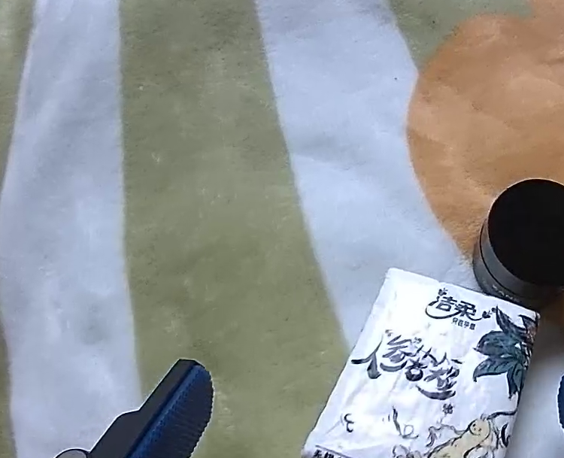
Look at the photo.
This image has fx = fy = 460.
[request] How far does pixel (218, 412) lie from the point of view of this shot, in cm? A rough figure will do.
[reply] 14 centimeters.
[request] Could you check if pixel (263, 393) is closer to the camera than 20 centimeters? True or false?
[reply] True.
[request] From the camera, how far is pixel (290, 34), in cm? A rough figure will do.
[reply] 21 centimeters.
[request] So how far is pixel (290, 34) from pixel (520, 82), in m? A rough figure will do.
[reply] 0.11 meters.
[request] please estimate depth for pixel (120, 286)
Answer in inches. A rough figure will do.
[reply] 6 inches.
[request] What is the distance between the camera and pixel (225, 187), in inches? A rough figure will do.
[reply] 7 inches.
